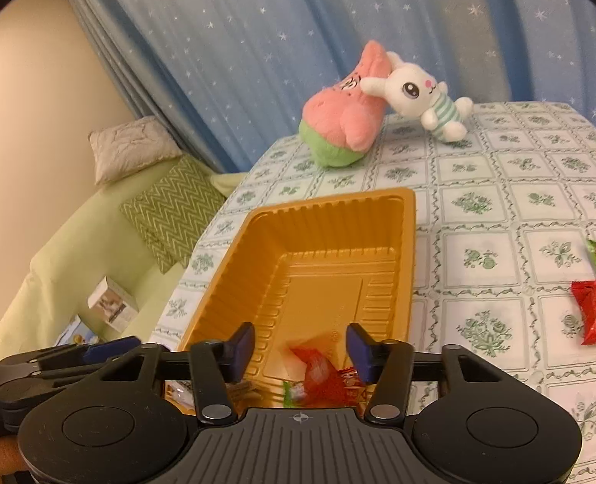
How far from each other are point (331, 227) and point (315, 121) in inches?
8.56

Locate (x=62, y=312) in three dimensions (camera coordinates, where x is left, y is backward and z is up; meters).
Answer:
(1.011, -0.892, -0.279)

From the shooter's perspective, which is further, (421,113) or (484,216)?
(421,113)

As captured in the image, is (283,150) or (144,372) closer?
(144,372)

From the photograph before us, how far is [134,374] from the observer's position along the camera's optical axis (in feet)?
0.234

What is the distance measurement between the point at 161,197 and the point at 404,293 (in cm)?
115.9

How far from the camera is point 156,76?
107.1 cm

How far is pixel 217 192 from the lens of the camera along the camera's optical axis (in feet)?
4.184

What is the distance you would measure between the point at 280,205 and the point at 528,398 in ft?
1.127

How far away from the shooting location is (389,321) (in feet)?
0.848

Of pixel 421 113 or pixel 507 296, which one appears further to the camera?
pixel 421 113

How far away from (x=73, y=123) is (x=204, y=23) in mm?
934

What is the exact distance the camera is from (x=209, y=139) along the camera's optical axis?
1.307m

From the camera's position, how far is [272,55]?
784 mm

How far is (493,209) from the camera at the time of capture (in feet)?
0.960

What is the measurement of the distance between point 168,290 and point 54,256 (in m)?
0.559

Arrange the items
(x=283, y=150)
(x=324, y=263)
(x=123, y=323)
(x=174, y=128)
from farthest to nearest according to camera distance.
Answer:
(x=174, y=128), (x=123, y=323), (x=283, y=150), (x=324, y=263)

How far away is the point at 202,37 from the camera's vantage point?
84.7 centimetres

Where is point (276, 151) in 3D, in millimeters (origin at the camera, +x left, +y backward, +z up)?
(55, -710, 231)

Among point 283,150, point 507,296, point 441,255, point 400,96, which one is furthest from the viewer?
point 283,150

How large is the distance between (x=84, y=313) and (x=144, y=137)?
0.860 meters

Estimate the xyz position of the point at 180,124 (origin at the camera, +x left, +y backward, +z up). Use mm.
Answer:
(568, -1235, 577)

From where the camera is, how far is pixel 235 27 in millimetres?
748
